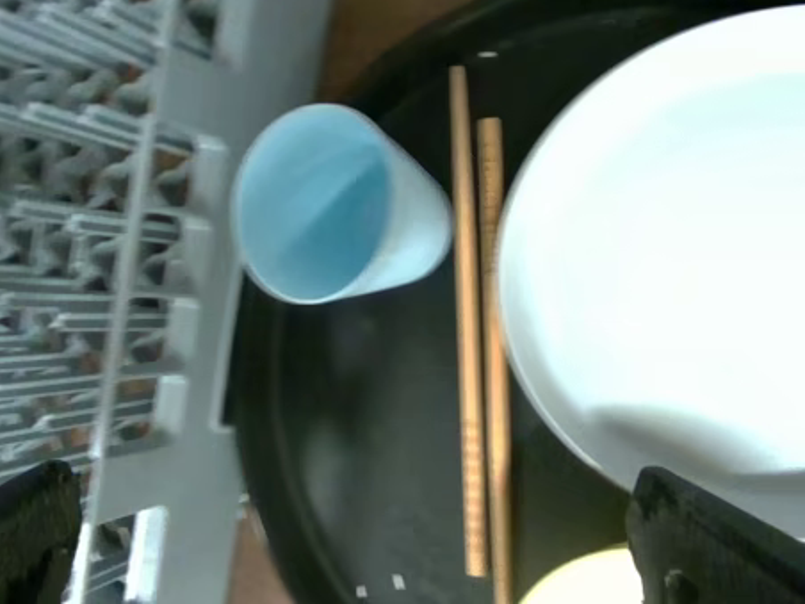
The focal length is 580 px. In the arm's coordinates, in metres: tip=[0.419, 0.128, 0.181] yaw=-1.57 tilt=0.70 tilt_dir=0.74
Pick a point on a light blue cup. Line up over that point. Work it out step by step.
Light blue cup: pixel (342, 211)
Going straight down, the gripper lands at: (557, 387)
Offset right in the picture ≈ -0.092 m
Offset up in the picture ≈ 0.080 m
Picture right, in the arm's axes = (cos(yaw), sin(yaw)) = (cos(-1.57), sin(-1.57)) = (0.001, -1.000)
Picture up, in the arm's axes = (-sin(yaw), cos(yaw)) = (1.000, 0.001)
Move = offset right × picture right + offset up × picture up = -0.092 × (0.001, -1.000) + 0.080 × (1.000, 0.001) = (0.080, 0.092) m
Target = tip + move = (0.419, 0.128) + (0.080, 0.092) = (0.499, 0.220) m
Distance to move = √(0.080² + 0.092²) = 0.122 m
Lined up to begin with (within 0.02 m)? 0.122 ≥ 0.02, so no
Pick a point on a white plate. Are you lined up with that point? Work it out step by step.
White plate: pixel (715, 237)
Going straight down, the gripper lands at: (557, 387)
Offset right in the picture ≈ 0.060 m
Offset up in the picture ≈ 0.062 m
Picture right, in the arm's axes = (cos(yaw), sin(yaw)) = (cos(-1.57), sin(-1.57)) = (0.001, -1.000)
Picture up, in the arm's axes = (-sin(yaw), cos(yaw)) = (1.000, 0.001)
Move = offset right × picture right + offset up × picture up = 0.060 × (0.001, -1.000) + 0.062 × (1.000, 0.001) = (0.062, -0.060) m
Target = tip + move = (0.419, 0.128) + (0.062, -0.060) = (0.481, 0.068) m
Distance to move = √(0.062² + (-0.060)²) = 0.086 m
Lined up (within 0.02 m)? 0.086 ≥ 0.02, so no
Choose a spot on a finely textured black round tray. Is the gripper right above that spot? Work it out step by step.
Finely textured black round tray: pixel (342, 375)
Going straight down, the gripper lands at: (557, 387)
Offset right in the picture ≈ -0.114 m
Offset up in the picture ≈ -0.002 m
Picture right, in the arm's axes = (cos(yaw), sin(yaw)) = (cos(-1.57), sin(-1.57)) = (0.001, -1.000)
Picture up, in the arm's axes = (-sin(yaw), cos(yaw)) = (1.000, 0.001)
Move = offset right × picture right + offset up × picture up = -0.114 × (0.001, -1.000) + (-0.002) × (1.000, 0.001) = (-0.002, 0.114) m
Target = tip + move = (0.419, 0.128) + (-0.002, 0.114) = (0.417, 0.242) m
Distance to move = √((-0.002)² + 0.114²) = 0.114 m
Lined up (within 0.02 m)? 0.114 ≥ 0.02, so no
